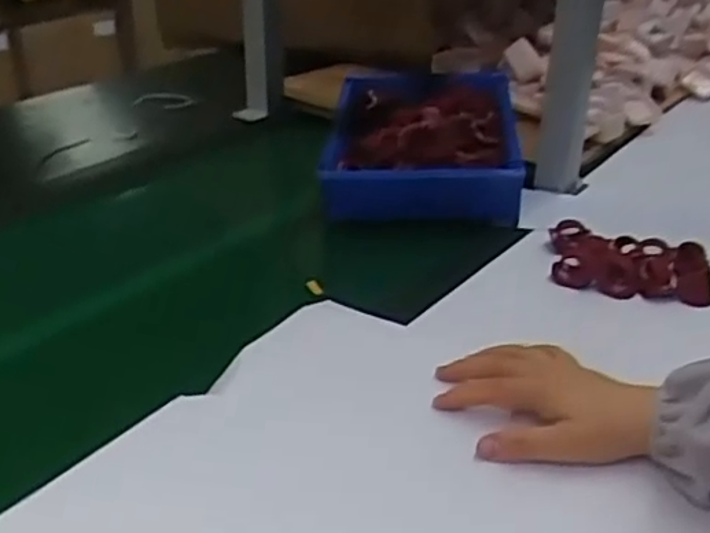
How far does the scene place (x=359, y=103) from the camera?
0.99m

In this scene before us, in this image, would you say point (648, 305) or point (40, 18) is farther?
point (40, 18)

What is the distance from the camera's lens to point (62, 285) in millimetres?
1149

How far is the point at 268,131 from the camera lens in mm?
1081

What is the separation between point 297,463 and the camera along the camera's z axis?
1.980 ft

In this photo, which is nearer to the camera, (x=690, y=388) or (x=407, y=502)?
(x=690, y=388)

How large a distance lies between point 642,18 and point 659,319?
71.6 cm

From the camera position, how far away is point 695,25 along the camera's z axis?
52.66 inches

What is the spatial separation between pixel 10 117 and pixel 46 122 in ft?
0.75

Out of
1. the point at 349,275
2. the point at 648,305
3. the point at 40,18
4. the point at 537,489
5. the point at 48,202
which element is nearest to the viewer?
the point at 537,489

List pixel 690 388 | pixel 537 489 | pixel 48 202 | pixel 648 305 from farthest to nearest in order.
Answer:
pixel 48 202 > pixel 648 305 > pixel 537 489 > pixel 690 388

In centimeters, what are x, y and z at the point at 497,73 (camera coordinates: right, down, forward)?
(18.3, -24.8, 106.8)

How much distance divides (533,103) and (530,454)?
627 mm

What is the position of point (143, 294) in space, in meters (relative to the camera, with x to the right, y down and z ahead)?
(-0.188, 0.025, 0.744)

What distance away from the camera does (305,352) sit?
0.65 meters

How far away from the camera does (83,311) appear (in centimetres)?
72.6

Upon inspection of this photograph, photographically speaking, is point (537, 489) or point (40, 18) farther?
point (40, 18)

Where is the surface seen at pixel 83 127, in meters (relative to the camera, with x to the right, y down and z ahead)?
(-0.409, -0.210, 1.257)

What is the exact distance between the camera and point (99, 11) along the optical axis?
8.802 ft

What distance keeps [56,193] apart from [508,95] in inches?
22.66

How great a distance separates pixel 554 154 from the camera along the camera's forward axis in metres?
0.89

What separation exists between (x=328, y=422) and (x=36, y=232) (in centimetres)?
62.2

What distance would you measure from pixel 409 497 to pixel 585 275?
0.855ft
